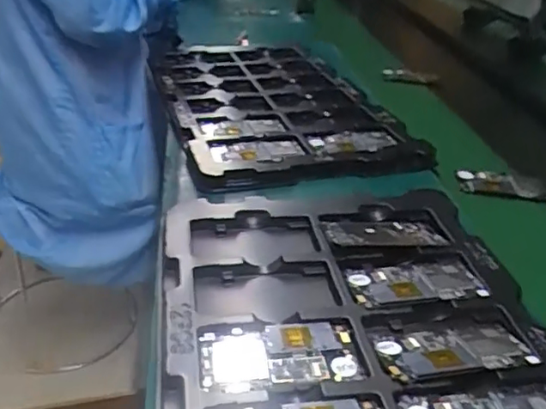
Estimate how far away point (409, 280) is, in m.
0.547
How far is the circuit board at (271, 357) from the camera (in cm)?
46.7
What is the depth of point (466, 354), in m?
0.473
